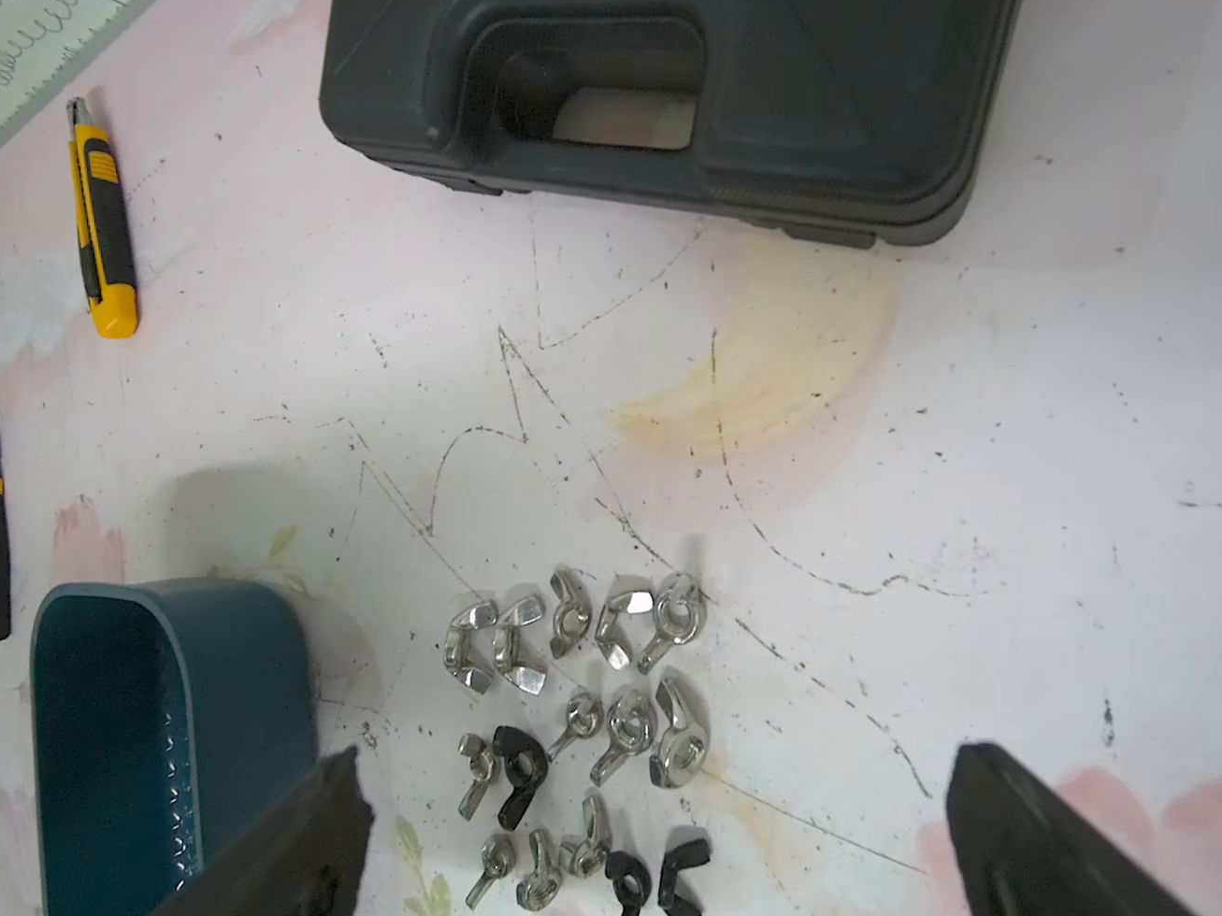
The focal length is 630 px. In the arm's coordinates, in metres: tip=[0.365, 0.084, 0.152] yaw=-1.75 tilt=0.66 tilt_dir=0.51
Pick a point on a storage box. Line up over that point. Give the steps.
Storage box: at (232, 683)
Going straight down, the gripper lands at: (833, 594)
Gap right in the image ≈ -0.272 m
Gap up in the image ≈ -0.060 m
Image right, in the arm's axes = (cos(yaw), sin(yaw)) = (cos(-1.75), sin(-1.75)) = (-0.178, -0.984)
Image up, in the arm's axes = (-sin(yaw), cos(yaw)) = (0.984, -0.178)
Move = gap right × image right + gap up × image up = -0.272 × (-0.178, -0.984) + (-0.060) × (0.984, -0.178) = (-0.011, 0.278) m
Target = tip + move = (0.365, 0.084) + (-0.011, 0.278) = (0.354, 0.362) m
Length of the move = √((-0.011)² + 0.278²) = 0.278 m
Lined up before moving (within 0.02 m)? 0.278 ≥ 0.02, so no
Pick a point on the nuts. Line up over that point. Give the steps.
Nuts: at (583, 730)
Going straight down, the gripper lands at: (833, 594)
Gap right in the image ≈ -0.101 m
Gap up in the image ≈ -0.063 m
Image right, in the arm's axes = (cos(yaw), sin(yaw)) = (cos(-1.75), sin(-1.75)) = (-0.178, -0.984)
Image up, in the arm's axes = (-sin(yaw), cos(yaw)) = (0.984, -0.178)
Move = gap right × image right + gap up × image up = -0.101 × (-0.178, -0.984) + (-0.063) × (0.984, -0.178) = (-0.044, 0.111) m
Target = tip + move = (0.365, 0.084) + (-0.044, 0.111) = (0.321, 0.195) m
Length of the move = √((-0.044)² + 0.111²) = 0.119 m
Lined up before moving (within 0.02 m)? 0.119 ≥ 0.02, so no
